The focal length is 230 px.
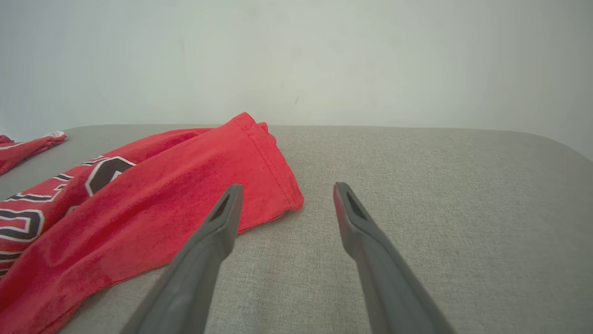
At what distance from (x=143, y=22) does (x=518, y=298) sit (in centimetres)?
77.2

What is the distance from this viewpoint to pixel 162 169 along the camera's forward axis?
0.199m

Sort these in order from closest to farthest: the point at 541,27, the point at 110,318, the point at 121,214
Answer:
1. the point at 110,318
2. the point at 121,214
3. the point at 541,27

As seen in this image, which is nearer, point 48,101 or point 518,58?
point 518,58

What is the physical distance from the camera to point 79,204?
0.184m

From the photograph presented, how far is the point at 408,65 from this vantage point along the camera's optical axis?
1.520 feet

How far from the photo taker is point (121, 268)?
0.173 metres

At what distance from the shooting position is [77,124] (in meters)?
0.698

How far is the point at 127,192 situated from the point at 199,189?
59mm

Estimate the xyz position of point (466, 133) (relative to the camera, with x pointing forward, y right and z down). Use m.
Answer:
(0.366, 0.277, -0.085)

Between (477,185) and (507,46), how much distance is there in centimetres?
38.1

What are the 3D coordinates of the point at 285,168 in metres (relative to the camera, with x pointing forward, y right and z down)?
(0.214, -0.012, -0.016)

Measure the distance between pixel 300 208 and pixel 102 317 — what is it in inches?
6.78

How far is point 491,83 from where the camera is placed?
0.452m

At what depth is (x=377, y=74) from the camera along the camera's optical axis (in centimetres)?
48.4

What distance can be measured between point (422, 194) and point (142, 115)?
2.420 feet

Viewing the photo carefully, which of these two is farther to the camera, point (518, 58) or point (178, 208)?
point (518, 58)

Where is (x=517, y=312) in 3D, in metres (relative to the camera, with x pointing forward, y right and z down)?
(0.142, 0.145, 0.085)

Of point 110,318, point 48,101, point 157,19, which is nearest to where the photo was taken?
point 110,318

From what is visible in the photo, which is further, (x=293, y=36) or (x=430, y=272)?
(x=293, y=36)

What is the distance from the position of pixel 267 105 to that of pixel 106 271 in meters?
0.481

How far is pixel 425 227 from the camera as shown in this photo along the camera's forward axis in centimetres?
19.9

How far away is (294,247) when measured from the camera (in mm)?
191
